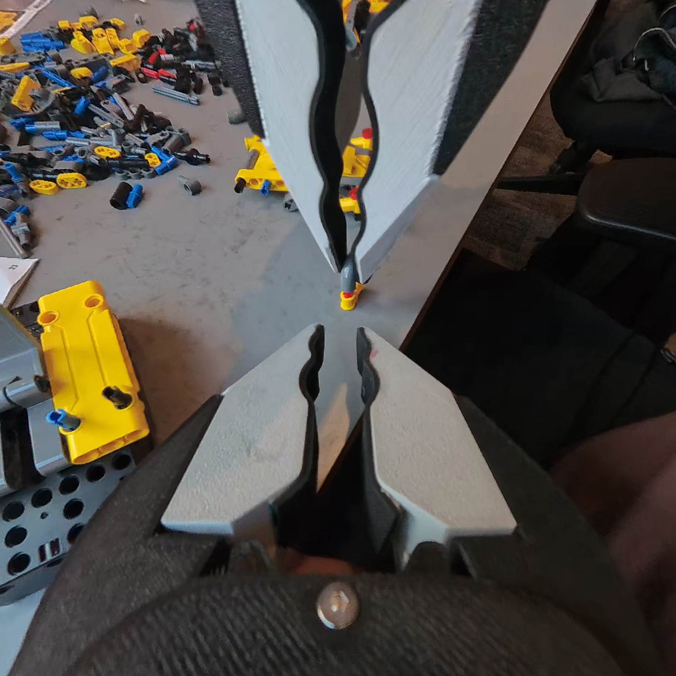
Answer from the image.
Q: Find the depth of point <619, 52>. Use cm.
A: 77.9 cm
Q: Tell me how far into the scene point <61, 115> sits, measured from the camera. Use cm.
A: 25.6 cm
Q: I want the depth gap: how far behind point <115, 127> is point <61, 31> in cm?
A: 7.2 cm
Q: Compare the depth of point <60, 23> and point <47, 491>. Which is farther?
A: Point <60, 23>
Q: quick q: point <317, 317> under 8 cm from the cam?
A: Nope
Q: How far apart are point <115, 127> and point <47, 491> in real space, point to point in cm?
A: 25.1 cm
